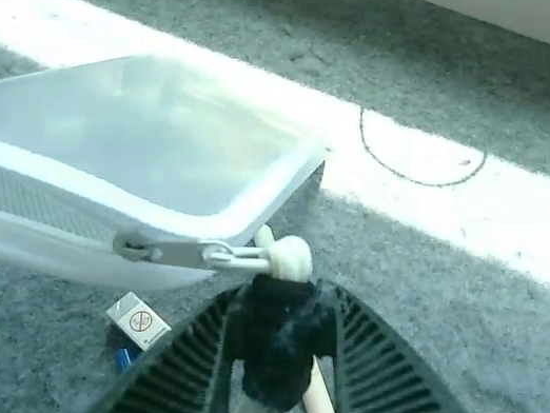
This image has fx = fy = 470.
Which has the larger depth value, point column 288, row 2 or the white bead at column 290, row 259?

Point column 288, row 2 lies farther out.

Range to point column 177, row 411?

The camera is 8.5 cm from point column 177, row 411.

What's the length of the vector from point column 393, row 104 to point column 447, row 200?

Just about 8.8 cm.

